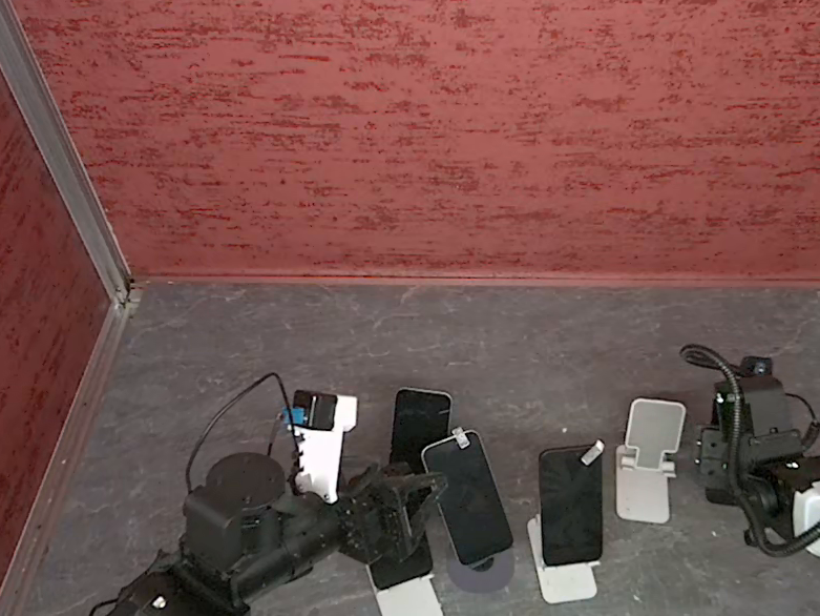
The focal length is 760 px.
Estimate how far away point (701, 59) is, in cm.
95.8
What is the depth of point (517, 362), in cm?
113.8
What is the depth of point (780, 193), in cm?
113.0
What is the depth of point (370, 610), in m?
0.89
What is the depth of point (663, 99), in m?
1.00
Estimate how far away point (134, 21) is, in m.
0.93
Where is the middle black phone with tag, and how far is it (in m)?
(569, 481), 0.887 m
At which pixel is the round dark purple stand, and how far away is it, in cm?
(488, 575), 92.6 cm
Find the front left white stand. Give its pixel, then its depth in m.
(408, 607), 0.891 m
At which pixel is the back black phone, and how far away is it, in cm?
(418, 416), 94.5 cm
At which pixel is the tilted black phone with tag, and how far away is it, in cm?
(464, 478), 85.2 cm
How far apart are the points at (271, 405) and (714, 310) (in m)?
0.70
